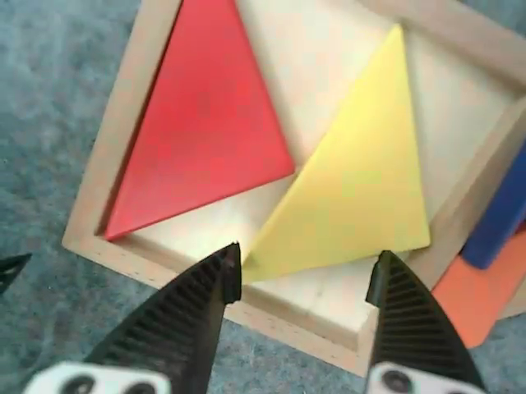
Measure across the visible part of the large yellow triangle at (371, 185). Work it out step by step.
Real size ~ 4.3 cm
Edge pixels: (316, 150), (426, 220)
Apparent size = sqrt((426 - 316)**2 + (220 - 150)**2) = 130 px
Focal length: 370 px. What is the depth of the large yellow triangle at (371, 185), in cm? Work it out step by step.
Distance from the camera = focal length * real size / apparent size = 370 * 4.3 / 130 = 12.2 cm
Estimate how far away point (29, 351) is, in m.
0.154
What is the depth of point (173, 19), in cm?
11.1
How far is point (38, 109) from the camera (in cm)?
12.7
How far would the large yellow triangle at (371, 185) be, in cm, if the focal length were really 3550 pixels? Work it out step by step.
Distance from the camera = focal length * real size / apparent size = 3550 * 4.3 / 130 = 117.4 cm
